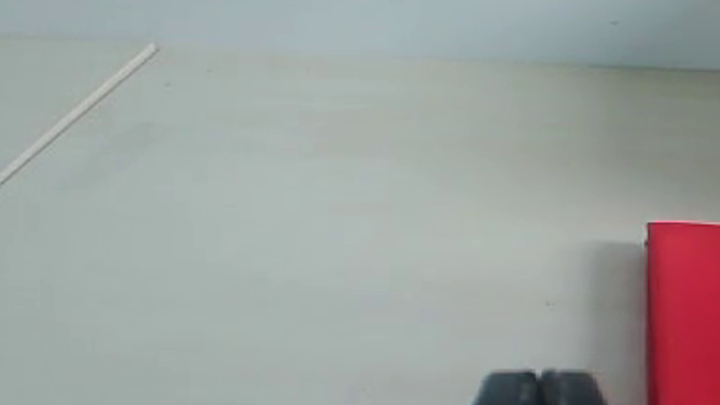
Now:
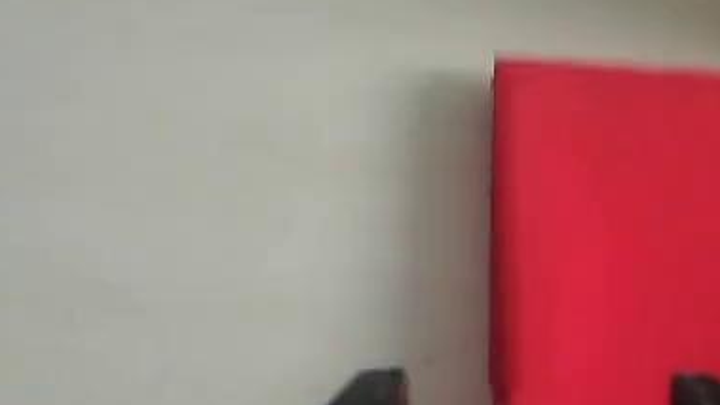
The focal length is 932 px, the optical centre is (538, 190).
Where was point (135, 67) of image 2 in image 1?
[398, 248]
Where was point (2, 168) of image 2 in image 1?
[322, 303]
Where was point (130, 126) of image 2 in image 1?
[398, 279]
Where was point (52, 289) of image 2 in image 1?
[358, 364]
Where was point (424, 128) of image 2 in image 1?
[591, 273]
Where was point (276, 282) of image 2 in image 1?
[498, 359]
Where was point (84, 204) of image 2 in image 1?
[373, 320]
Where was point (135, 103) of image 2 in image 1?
[400, 266]
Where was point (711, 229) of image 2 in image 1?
out of view
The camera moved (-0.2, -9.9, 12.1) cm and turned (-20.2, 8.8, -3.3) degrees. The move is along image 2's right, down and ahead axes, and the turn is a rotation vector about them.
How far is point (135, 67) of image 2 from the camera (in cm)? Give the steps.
Match in image 1: (398, 248)
Lens distortion: small
Corrected for the turn = (398, 248) rotated by (20.2, -8.8, 3.3) degrees = (242, -107)
Shift in y = -107 - 67 = -174 px
Pixels from centre = -107 - 190 = -297 px
Depth = (focal length · move down - pixels from centre · move ahead) / shift = (932 · (-9.9) - (-297) · 12.1) / (-174) = (-9226.8 - (-3593.7)) / (-174) = -5633.1 / (-174) = 32.4 cm
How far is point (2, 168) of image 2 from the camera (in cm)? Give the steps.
Match in image 1: (322, 303)
Lens distortion: too large to triangulate
Depth by eye ≈ 28.6 cm
